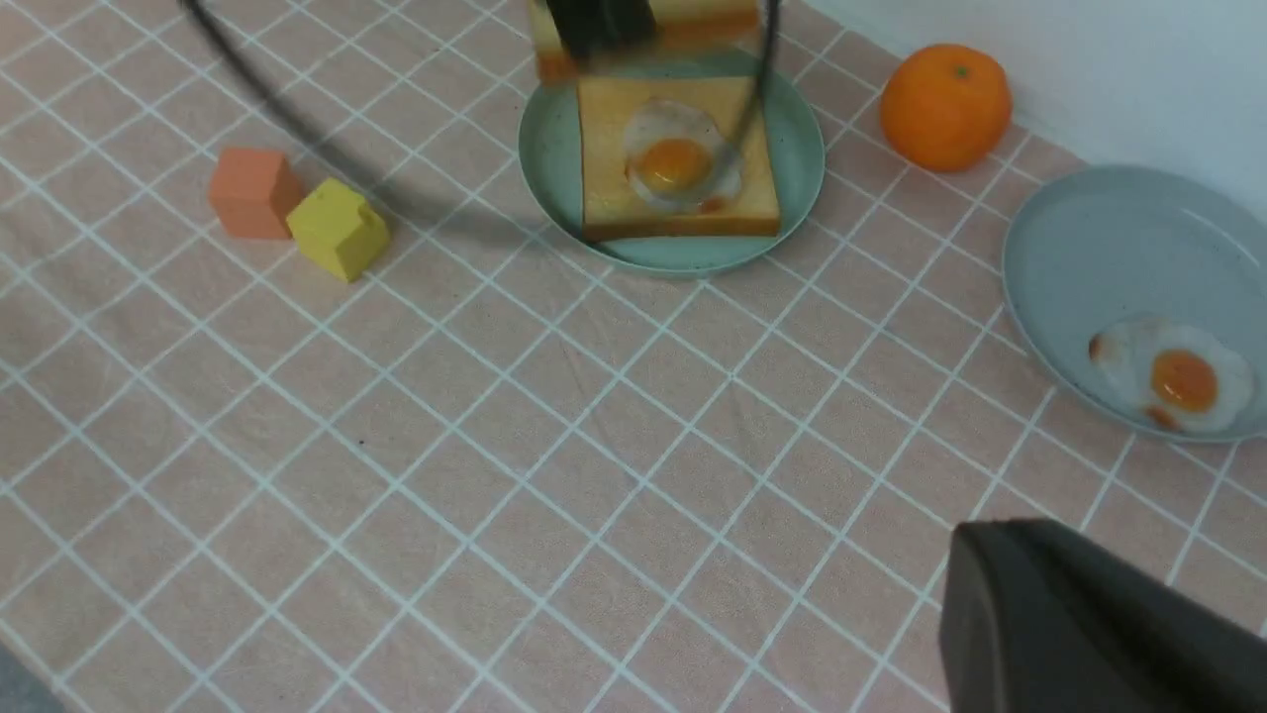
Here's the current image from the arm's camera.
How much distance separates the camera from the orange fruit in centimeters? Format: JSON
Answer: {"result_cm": 53.2}
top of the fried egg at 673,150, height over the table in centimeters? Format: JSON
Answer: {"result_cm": 3.1}
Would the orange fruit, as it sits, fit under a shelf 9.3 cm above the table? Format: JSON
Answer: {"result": true}
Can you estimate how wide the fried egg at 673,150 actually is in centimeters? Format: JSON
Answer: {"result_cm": 5.9}
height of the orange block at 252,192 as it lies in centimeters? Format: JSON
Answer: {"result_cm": 3.6}
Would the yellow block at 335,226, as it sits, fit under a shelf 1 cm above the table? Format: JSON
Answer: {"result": false}
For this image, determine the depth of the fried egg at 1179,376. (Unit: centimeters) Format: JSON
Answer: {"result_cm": 50.3}
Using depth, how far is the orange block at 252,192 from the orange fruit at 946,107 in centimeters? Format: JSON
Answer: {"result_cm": 39.7}
